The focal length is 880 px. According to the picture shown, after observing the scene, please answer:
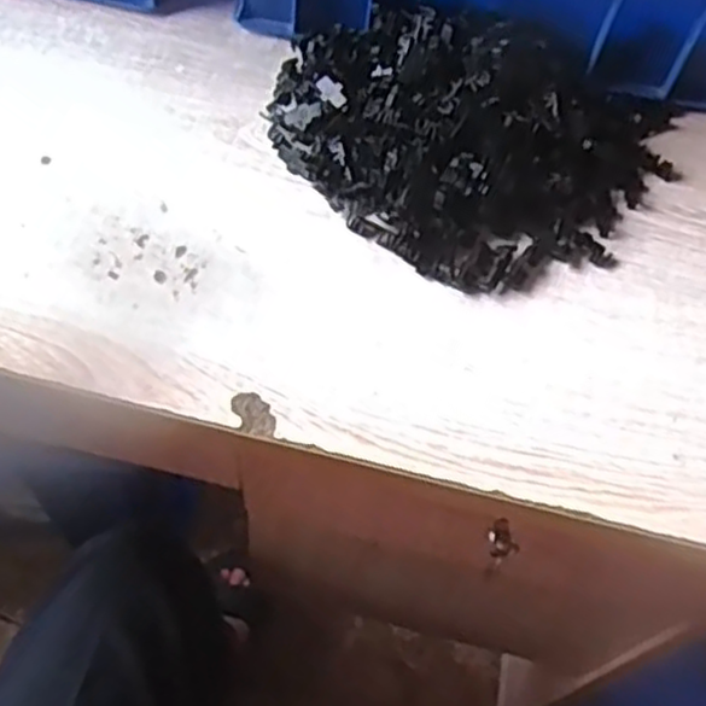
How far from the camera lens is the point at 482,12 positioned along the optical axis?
21.24 inches

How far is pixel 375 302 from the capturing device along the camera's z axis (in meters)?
0.487

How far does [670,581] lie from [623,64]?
12.15 inches

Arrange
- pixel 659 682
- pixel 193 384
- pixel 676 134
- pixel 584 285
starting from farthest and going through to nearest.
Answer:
1. pixel 659 682
2. pixel 676 134
3. pixel 584 285
4. pixel 193 384

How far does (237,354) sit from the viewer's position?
0.464 metres

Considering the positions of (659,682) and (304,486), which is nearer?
(304,486)

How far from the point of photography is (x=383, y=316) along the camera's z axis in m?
0.483

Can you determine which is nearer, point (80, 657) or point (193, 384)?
point (193, 384)

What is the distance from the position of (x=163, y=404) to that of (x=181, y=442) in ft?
0.486

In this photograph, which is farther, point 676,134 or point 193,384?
point 676,134

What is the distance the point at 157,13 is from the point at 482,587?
0.472 meters

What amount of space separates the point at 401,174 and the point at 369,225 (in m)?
0.034

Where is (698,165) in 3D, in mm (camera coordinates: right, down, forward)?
(210, -116, 550)

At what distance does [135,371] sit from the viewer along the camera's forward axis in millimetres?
457

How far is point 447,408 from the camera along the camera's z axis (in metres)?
0.464

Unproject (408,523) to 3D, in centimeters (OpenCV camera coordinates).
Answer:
(3.2, 10.0, 55.5)

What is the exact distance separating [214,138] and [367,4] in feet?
0.429

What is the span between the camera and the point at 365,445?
1.460 ft

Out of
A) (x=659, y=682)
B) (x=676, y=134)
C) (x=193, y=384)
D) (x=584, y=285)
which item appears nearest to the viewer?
(x=193, y=384)

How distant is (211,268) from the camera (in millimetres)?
490

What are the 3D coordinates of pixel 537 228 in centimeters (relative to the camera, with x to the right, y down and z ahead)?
(10.5, -7.3, 51.3)

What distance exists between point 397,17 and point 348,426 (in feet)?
0.879

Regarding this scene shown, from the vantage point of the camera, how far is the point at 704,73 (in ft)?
1.802
